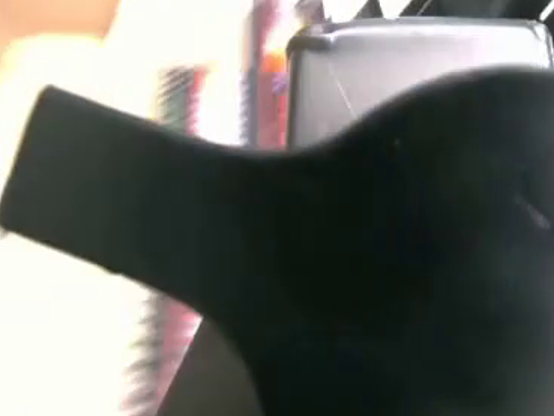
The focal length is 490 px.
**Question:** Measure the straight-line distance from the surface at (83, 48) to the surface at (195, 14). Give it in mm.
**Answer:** approx. 239 mm

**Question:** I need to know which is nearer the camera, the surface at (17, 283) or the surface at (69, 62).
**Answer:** the surface at (17, 283)

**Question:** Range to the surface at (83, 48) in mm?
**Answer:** approx. 1032 mm

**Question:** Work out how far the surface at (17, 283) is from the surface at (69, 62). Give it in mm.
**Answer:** approx. 473 mm

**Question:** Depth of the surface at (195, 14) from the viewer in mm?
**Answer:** approx. 1085 mm

